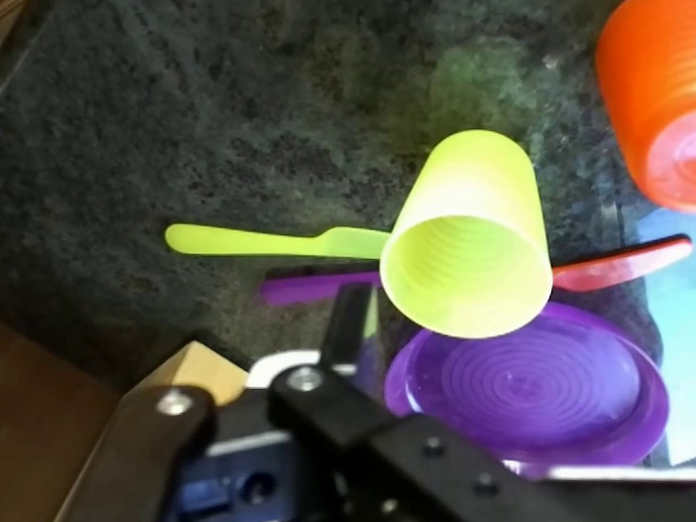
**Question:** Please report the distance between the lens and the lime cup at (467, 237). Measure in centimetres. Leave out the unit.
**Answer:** 36.4

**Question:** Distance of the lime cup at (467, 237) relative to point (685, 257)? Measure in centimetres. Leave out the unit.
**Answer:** 13.3

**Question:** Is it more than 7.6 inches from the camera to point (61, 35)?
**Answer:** Yes.

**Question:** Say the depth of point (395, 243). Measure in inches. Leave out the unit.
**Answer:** 12.7

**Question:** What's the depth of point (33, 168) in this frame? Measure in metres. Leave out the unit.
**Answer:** 0.454

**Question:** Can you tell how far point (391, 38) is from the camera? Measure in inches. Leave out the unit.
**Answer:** 13.6

